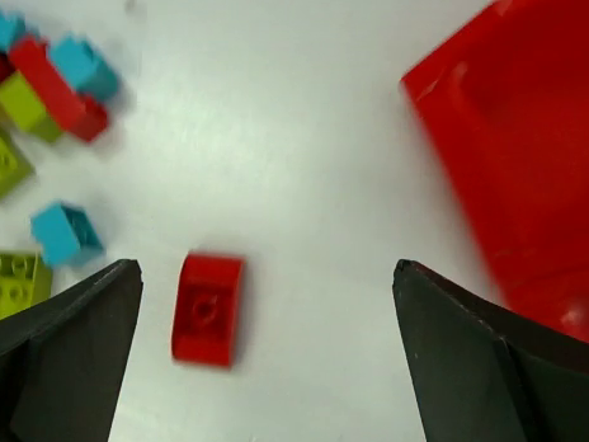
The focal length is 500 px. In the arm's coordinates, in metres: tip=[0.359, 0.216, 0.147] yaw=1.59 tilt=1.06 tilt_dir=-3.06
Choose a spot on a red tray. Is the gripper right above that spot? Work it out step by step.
Red tray: pixel (546, 102)
Spot straight below the gripper: (293, 286)
Gap right in the picture ≈ 0.144 m
Gap up in the picture ≈ 0.102 m
Picture right, in the arm's axes = (cos(yaw), sin(yaw)) = (cos(1.59), sin(1.59)) = (-0.019, 1.000)
Picture up, in the arm's axes = (-sin(yaw), cos(yaw)) = (-1.000, -0.019)
Move = gap right × picture right + gap up × picture up = 0.144 × (-0.019, 1.000) + 0.102 × (-1.000, -0.019) = (-0.105, 0.142) m
Goal = tip + move = (0.359, 0.216) + (-0.105, 0.142) = (0.254, 0.358) m
Distance to move = √((-0.105)² + 0.142²) = 0.177 m
Lined up (within 0.02 m)? 0.177 ≥ 0.02, so no
